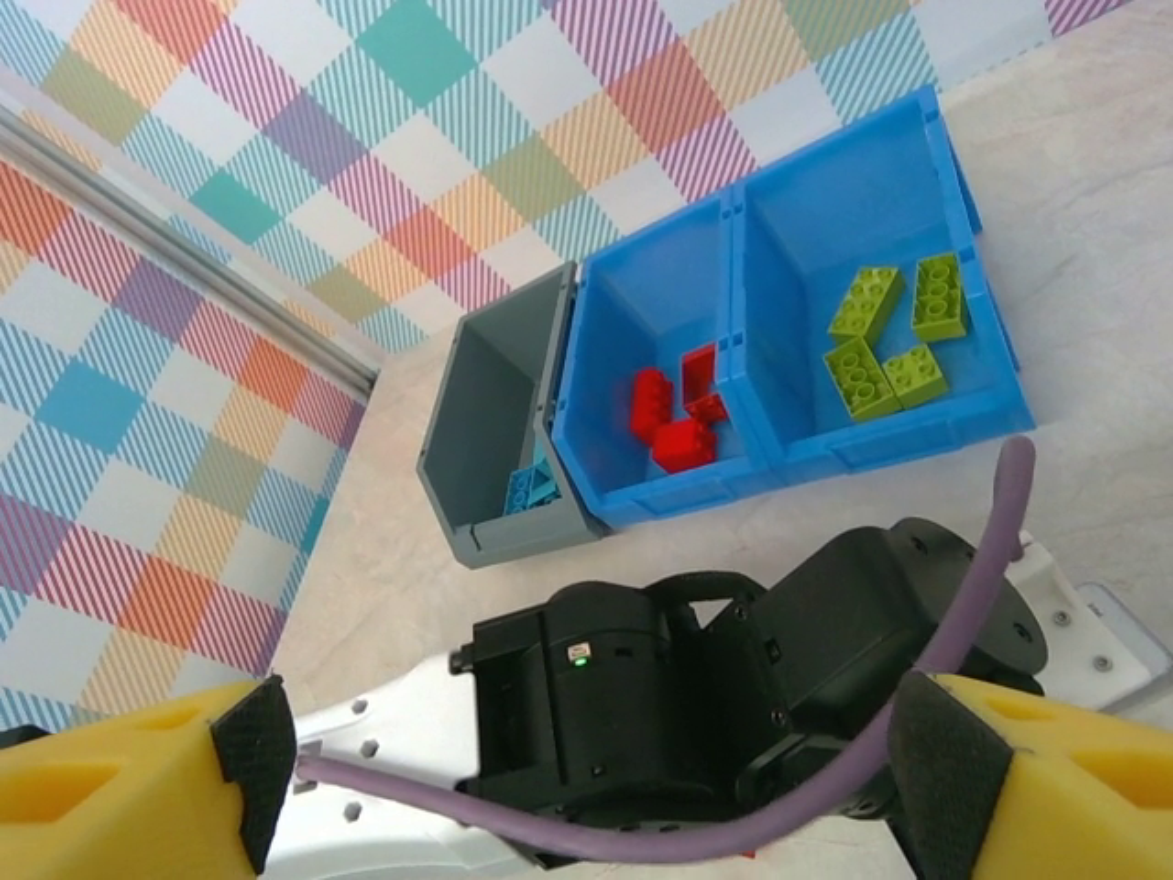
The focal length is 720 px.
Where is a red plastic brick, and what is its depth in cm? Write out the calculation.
Position in the image: (686, 444)
Edges: (653, 453), (715, 436)
Size in pixels = sqrt((715 - 653)**2 + (453 - 436)**2) = 64 px
Actual size ~ 5.1 cm
Depth = focal length * actual size / size in pixels = 720 * 5.1 / 64 = 57.4 cm
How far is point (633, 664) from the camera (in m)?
0.22
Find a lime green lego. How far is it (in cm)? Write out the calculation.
Position in the image: (862, 384)
Edges: (840, 391), (883, 370)
Size in pixels = sqrt((883 - 840)**2 + (391 - 370)**2) = 48 px
Actual size ~ 3.3 cm
Depth = focal length * actual size / size in pixels = 720 * 3.3 / 48 = 49.5 cm
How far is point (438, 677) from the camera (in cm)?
23.6
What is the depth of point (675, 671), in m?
0.23
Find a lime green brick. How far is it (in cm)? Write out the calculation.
Position in the image: (866, 310)
Edges: (846, 295), (889, 315)
Size in pixels = sqrt((889 - 846)**2 + (315 - 295)**2) = 47 px
Actual size ~ 3.6 cm
Depth = focal length * actual size / size in pixels = 720 * 3.6 / 47 = 55.1 cm
